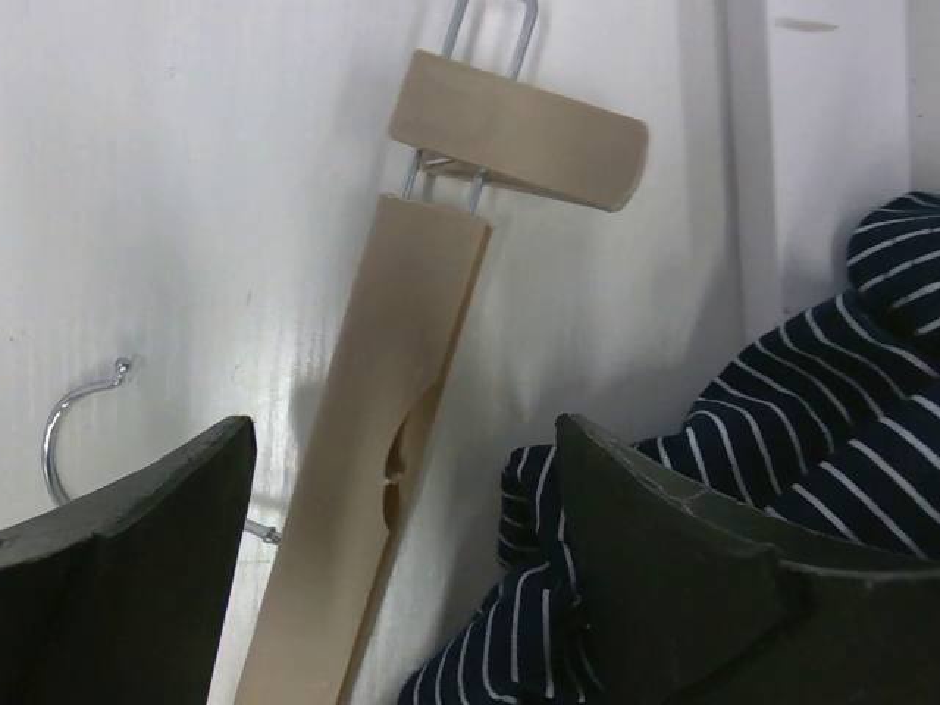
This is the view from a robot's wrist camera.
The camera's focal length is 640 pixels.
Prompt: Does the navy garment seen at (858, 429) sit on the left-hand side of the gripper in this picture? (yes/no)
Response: no

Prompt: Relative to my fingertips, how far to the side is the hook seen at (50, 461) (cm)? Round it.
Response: left 10 cm

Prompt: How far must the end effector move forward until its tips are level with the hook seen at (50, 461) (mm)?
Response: 11 mm

